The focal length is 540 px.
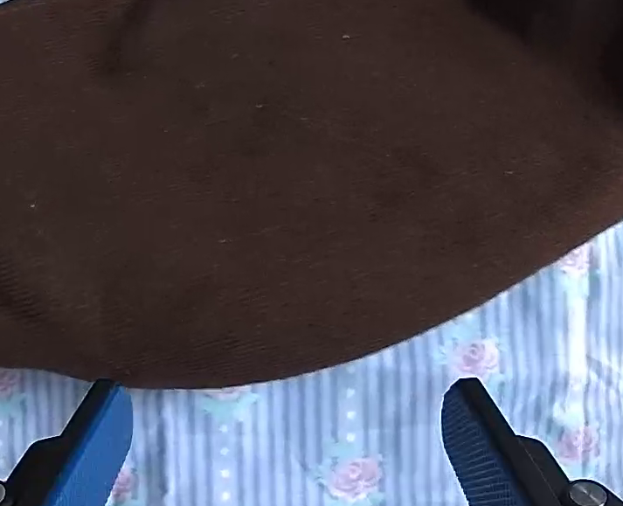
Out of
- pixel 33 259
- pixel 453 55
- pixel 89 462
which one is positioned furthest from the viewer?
pixel 453 55

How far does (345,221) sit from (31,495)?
14.9 centimetres

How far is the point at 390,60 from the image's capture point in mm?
215

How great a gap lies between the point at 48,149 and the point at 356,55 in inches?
5.28

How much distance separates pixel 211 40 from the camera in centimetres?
21.1

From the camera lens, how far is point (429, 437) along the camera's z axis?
218 mm

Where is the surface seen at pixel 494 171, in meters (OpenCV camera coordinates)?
(0.073, -0.032, 0.205)

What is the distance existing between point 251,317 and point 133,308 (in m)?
0.044

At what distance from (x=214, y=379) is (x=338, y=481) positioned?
7.0 centimetres

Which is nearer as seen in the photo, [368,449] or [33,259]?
[33,259]

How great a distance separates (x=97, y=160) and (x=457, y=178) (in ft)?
0.468

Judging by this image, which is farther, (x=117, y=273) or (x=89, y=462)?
(x=117, y=273)

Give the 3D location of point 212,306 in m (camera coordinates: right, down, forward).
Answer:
(-0.036, 0.019, 0.193)

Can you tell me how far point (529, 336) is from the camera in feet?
0.744

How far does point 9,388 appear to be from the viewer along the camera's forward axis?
212mm

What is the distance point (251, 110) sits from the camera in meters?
0.210

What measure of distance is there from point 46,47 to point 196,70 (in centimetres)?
7.1

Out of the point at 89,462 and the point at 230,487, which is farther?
the point at 230,487

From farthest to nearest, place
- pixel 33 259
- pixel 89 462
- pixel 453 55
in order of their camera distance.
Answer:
pixel 453 55 → pixel 33 259 → pixel 89 462

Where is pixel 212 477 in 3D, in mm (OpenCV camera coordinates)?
(-41, 95, 212)

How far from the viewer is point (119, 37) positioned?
0.210 metres

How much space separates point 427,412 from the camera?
21.9 cm

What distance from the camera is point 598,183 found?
0.664ft
